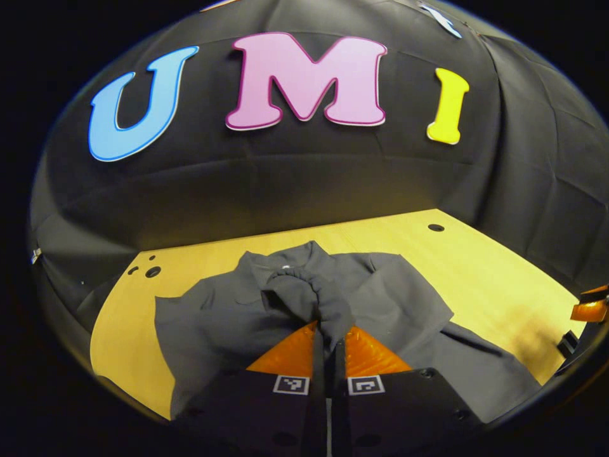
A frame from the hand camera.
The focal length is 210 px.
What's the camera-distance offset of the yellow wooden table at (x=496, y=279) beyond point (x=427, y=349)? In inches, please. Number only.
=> 3.9
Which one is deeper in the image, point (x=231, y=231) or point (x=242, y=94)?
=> point (x=231, y=231)
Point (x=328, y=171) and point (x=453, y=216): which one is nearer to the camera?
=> point (x=328, y=171)
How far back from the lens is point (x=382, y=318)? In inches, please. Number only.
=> 10.4
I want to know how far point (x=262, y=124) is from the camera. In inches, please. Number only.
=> 14.6
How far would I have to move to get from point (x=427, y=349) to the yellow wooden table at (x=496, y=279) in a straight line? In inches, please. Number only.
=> 11.5
